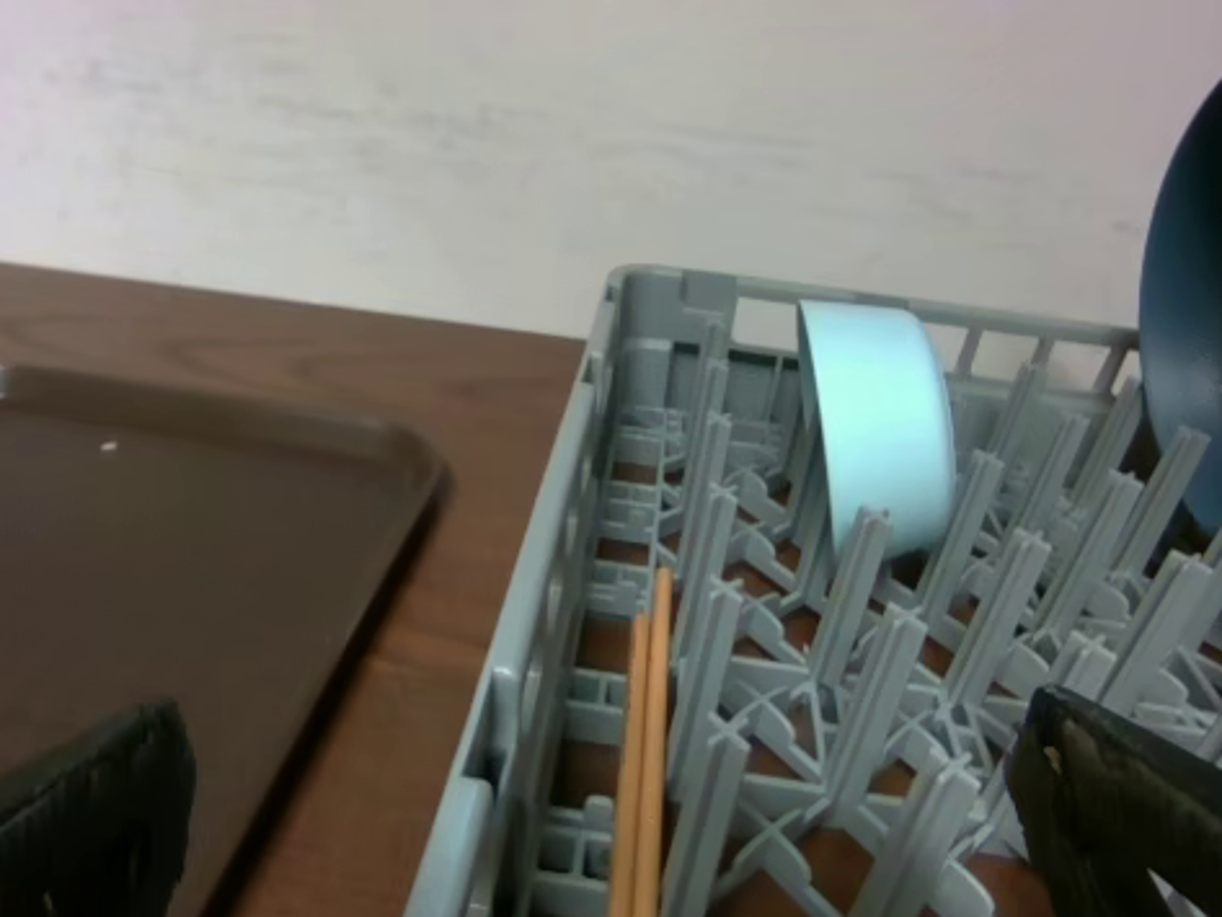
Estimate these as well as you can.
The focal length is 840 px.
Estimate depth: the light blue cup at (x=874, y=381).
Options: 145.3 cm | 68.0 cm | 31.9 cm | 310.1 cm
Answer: 31.9 cm
